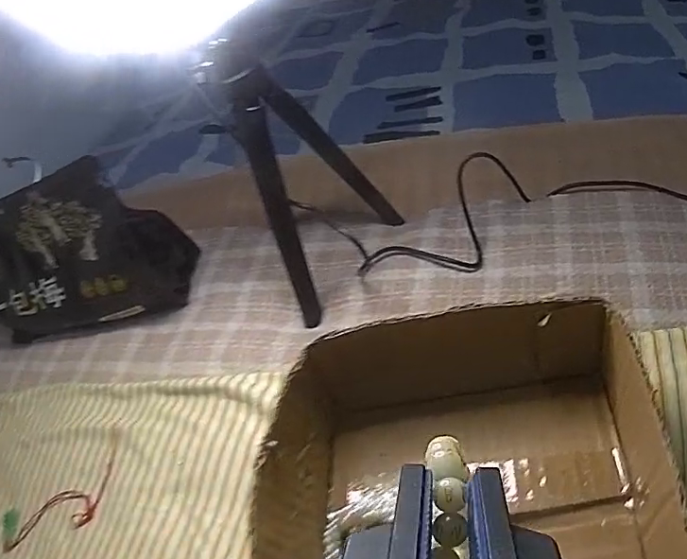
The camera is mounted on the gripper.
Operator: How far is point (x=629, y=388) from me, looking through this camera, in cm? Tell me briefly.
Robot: About 24.1 centimetres from the camera.
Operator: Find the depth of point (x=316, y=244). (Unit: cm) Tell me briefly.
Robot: Looks like 47.3 centimetres.
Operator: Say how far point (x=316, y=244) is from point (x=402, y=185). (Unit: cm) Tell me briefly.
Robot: roughly 9.0 centimetres
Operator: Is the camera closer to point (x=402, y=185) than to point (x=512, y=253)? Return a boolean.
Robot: False
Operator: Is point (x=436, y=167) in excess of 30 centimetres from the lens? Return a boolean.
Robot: True
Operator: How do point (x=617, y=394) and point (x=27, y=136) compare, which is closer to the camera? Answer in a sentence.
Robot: That's point (x=617, y=394).
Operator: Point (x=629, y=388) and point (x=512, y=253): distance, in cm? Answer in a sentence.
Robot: I'd say 16.8 centimetres.
